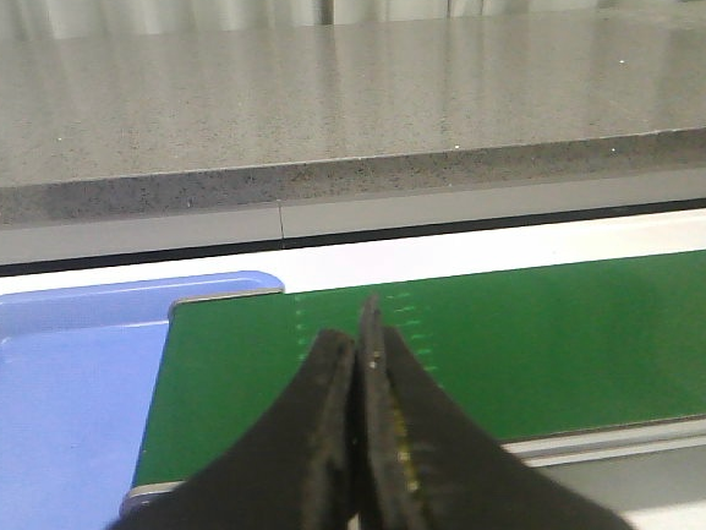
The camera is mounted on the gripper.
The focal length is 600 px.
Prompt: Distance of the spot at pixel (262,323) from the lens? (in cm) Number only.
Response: 39.8

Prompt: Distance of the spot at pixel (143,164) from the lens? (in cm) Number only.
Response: 56.2

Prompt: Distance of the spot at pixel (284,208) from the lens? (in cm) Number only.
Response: 58.4

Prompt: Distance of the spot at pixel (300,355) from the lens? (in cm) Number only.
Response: 37.1

